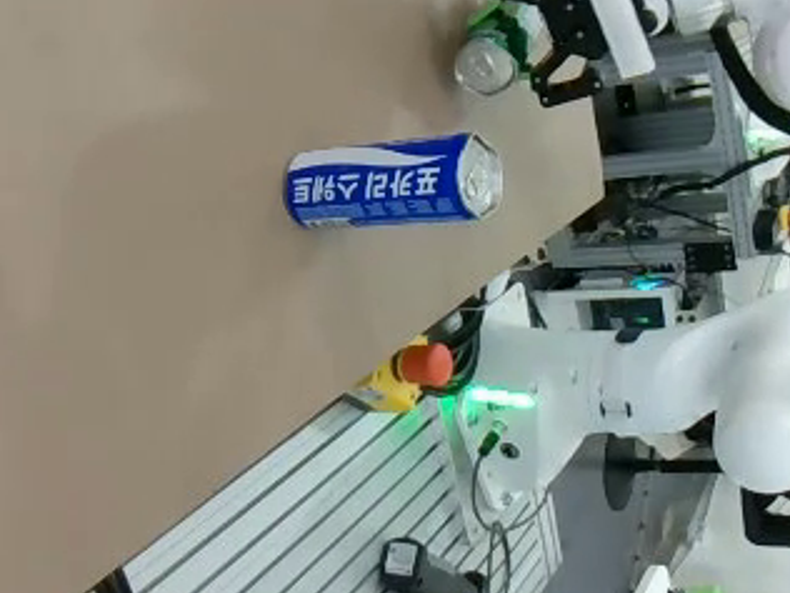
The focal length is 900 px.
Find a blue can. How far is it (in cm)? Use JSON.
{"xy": [413, 181], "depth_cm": 52.1}
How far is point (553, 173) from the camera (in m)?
0.920
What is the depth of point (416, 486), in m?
0.952
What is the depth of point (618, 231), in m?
3.058
